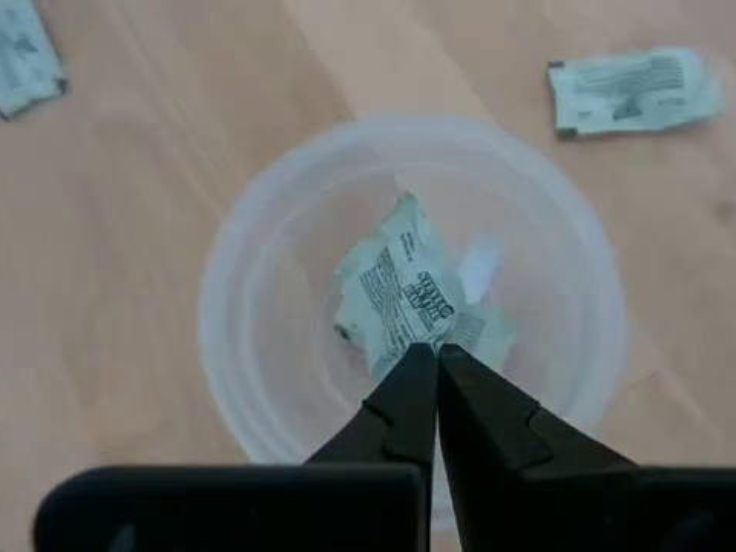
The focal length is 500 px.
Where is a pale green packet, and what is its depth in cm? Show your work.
Position in the image: (649, 91)
Edges: (556, 102), (714, 82)
Span in pixels = √((714 − 556)² + (102 − 82)²) = 159 px
Actual span ≈ 6.1 cm
Distance from the camera = focal length × actual span / span in pixels = 500 × 6.1 / 159 = 19.2 cm
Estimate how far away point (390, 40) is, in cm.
20.4
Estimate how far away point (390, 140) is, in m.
0.19
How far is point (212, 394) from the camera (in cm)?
17.1
